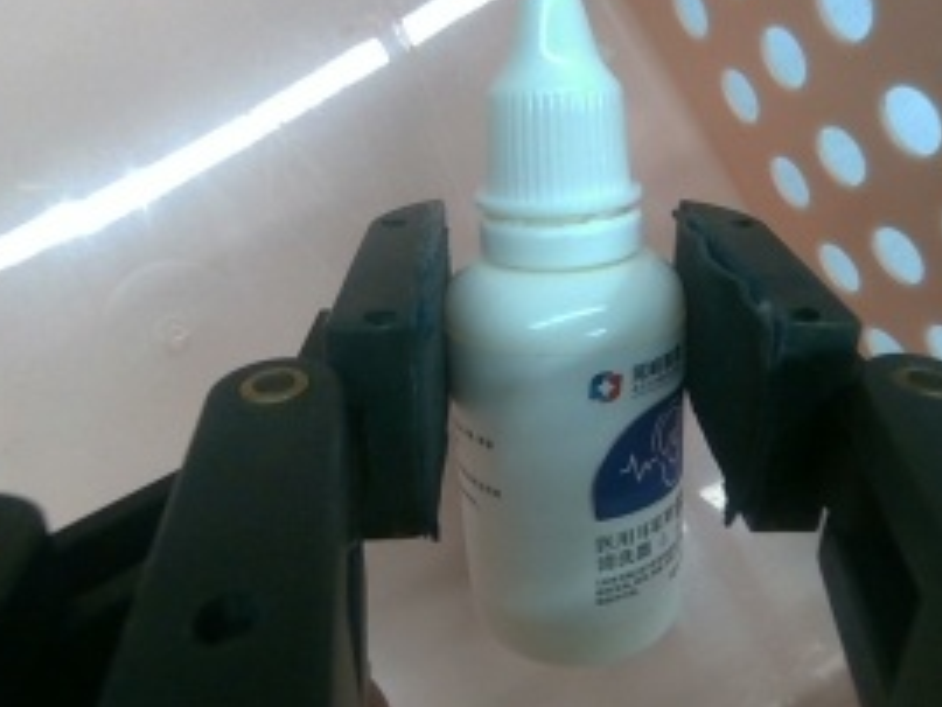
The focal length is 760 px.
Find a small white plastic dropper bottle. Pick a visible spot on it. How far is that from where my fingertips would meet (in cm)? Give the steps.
Where the fingertips would meet: pixel (556, 282), depth ≈ 10.8 cm
Small white plastic dropper bottle: pixel (562, 351), depth ≈ 8.6 cm
Forward = object depth − fingertip depth = 8.6 − 10.8 = -2.2 cm
Right of the fingertips ≈ 0.0 cm
Down from the fingertips ≈ 0.9 cm
Total distance = √(forward² + right² + down²) = √((-2.2)² + 0.0² + 0.9²) = 2.4 cm
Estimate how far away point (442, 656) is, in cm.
13.2
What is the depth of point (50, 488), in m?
0.128
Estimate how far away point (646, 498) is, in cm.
9.4
